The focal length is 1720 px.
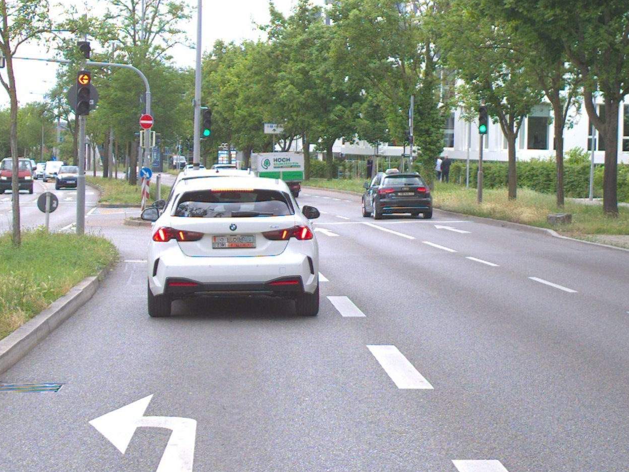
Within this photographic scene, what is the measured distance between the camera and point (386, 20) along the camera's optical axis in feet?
249

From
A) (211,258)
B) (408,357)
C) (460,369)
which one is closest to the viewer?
(460,369)

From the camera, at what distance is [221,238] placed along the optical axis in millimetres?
17272

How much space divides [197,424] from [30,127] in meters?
16.9

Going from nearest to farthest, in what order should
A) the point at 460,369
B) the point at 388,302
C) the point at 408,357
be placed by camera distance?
the point at 460,369
the point at 408,357
the point at 388,302

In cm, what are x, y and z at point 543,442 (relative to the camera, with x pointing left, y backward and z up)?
(-131, -994, -118)

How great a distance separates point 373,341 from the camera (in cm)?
1561

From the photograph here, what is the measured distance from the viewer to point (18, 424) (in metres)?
10.5

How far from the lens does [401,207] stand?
50847 millimetres

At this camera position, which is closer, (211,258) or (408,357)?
(408,357)

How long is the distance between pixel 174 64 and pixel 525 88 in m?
27.4

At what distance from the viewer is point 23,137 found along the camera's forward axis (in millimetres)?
26717

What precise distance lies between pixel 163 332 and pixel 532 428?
6829mm

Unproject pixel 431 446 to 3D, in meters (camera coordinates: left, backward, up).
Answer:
(-0.65, -9.62, -1.16)

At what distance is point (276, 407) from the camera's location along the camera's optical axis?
11.3 metres

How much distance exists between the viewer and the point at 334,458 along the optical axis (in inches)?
367

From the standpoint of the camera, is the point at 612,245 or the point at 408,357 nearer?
the point at 408,357

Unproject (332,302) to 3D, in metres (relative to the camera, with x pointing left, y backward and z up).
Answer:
(-0.21, -20.06, -0.77)

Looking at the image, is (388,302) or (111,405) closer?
(111,405)

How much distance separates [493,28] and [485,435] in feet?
134

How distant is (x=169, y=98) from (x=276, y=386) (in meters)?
57.5

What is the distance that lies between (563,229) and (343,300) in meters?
19.9

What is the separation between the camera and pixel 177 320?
17.8 metres
